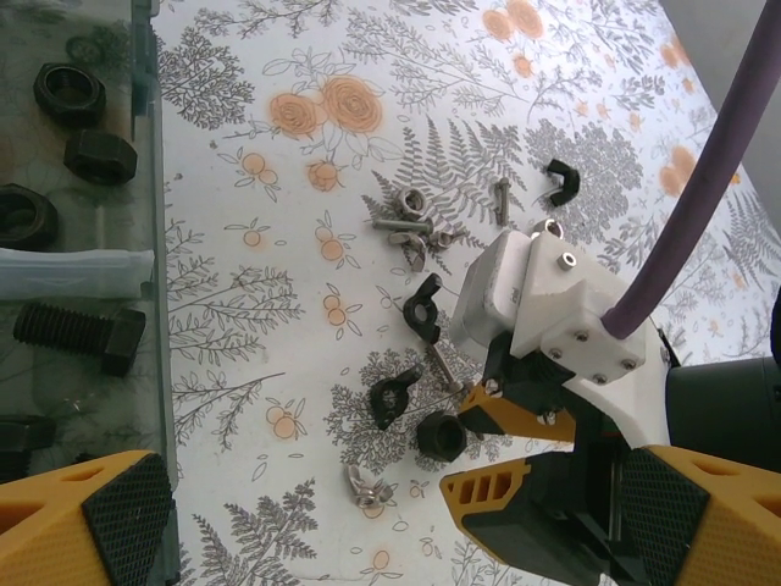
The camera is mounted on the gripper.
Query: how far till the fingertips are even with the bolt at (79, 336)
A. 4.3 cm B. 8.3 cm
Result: B
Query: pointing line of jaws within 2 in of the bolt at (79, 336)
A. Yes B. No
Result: B
